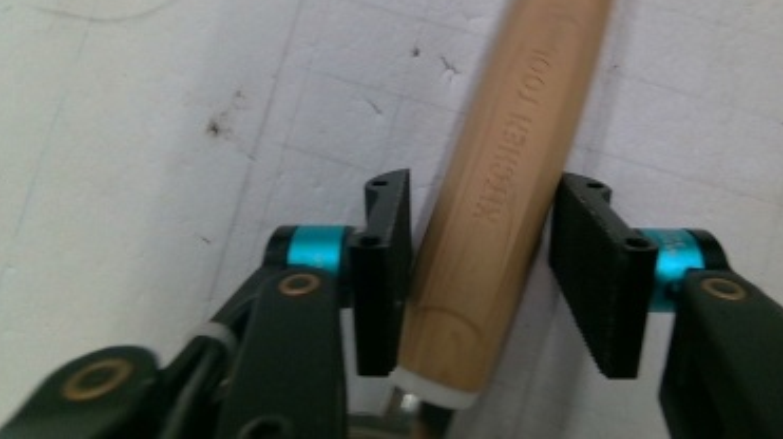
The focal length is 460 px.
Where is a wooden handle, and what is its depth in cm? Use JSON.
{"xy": [509, 159], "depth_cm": 8.3}
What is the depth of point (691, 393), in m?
0.063
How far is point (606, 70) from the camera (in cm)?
11.1
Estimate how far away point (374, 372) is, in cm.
7.4
